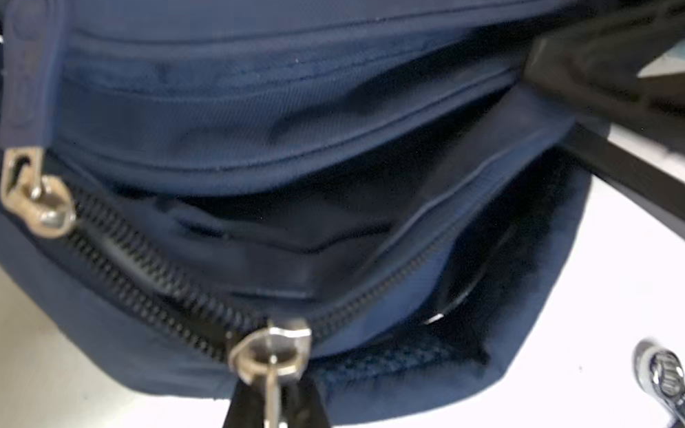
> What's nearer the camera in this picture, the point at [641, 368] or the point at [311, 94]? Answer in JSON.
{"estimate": "point at [311, 94]"}
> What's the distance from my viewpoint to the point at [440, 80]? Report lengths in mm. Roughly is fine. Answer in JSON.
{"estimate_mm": 120}
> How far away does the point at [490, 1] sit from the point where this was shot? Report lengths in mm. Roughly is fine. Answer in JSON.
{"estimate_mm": 123}
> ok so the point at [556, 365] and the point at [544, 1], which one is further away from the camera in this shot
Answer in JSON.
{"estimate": "point at [556, 365]"}
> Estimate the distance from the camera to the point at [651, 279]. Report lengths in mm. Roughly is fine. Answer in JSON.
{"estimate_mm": 274}
